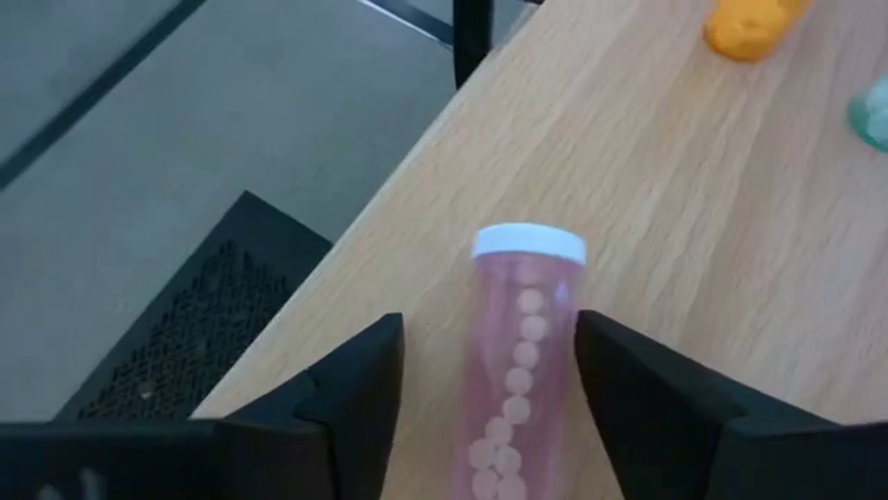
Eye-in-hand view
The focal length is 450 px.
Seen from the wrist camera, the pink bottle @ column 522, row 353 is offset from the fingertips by 0.006 m to the right.
